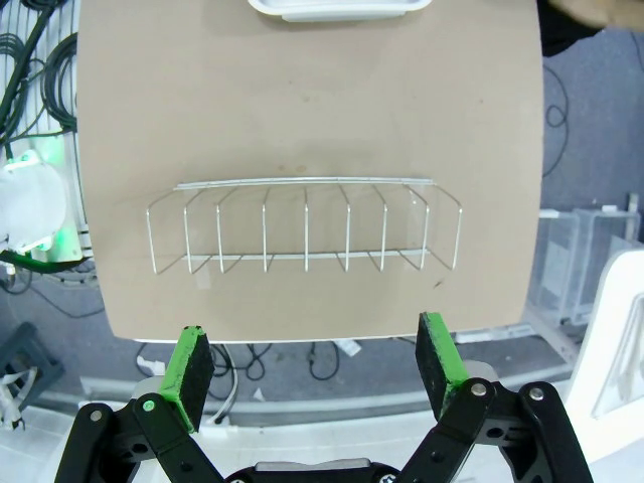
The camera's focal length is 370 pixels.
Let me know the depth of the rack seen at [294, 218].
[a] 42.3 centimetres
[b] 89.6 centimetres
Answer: [a]
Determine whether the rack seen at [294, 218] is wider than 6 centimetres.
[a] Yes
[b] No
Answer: [a]
